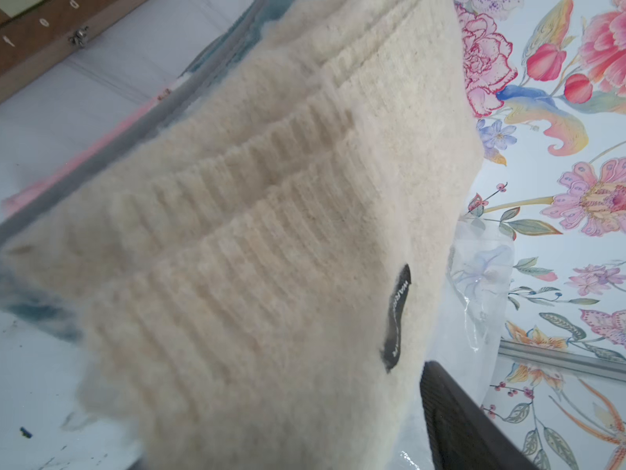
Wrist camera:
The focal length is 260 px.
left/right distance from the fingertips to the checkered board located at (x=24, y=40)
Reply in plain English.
For the checkered board located at (x=24, y=40): 207 millimeters to the left.
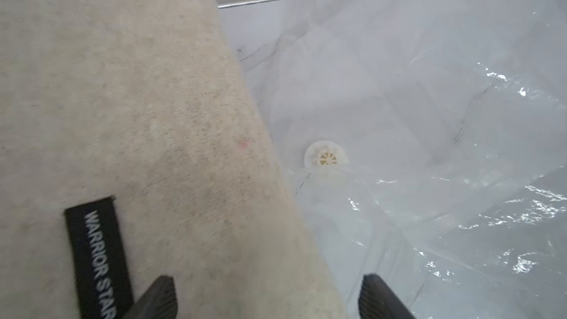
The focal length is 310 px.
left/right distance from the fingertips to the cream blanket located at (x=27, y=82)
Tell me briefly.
For the cream blanket: 122 millimeters to the left.
